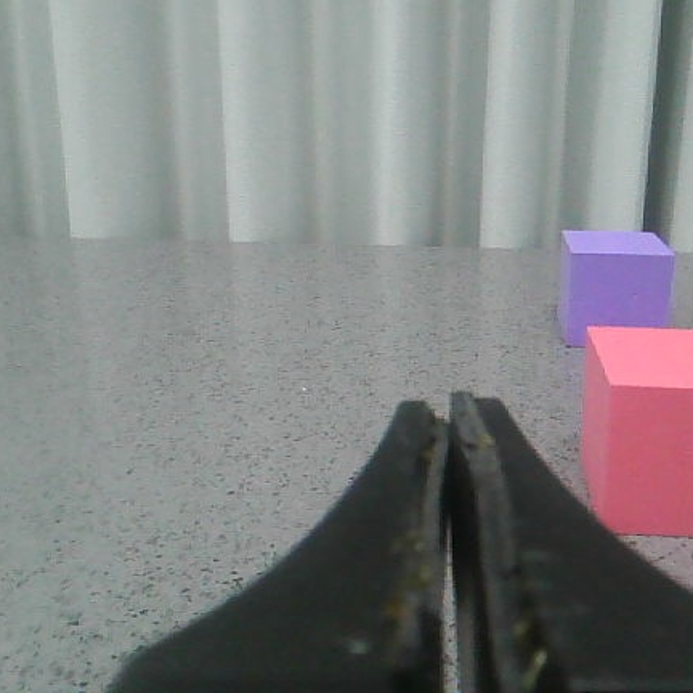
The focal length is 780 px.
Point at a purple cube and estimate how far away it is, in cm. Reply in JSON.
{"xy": [616, 271], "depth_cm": 46.8}
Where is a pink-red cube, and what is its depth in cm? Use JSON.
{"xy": [680, 405], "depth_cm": 28.0}
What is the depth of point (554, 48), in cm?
69.4
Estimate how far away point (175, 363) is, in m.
0.447
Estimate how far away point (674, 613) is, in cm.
6.5
